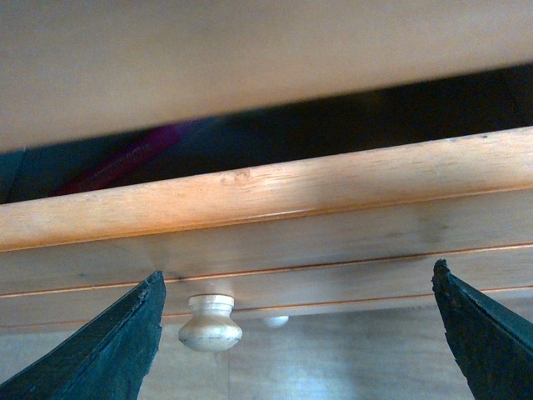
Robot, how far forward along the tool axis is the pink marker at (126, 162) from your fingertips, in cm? 12.9 cm forward.
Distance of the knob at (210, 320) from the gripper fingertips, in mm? It measures 33 mm.
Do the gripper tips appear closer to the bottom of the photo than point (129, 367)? No.
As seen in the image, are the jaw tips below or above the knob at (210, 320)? In the image, the jaw tips are above the knob at (210, 320).
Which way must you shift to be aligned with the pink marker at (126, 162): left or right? Left, no doubt.
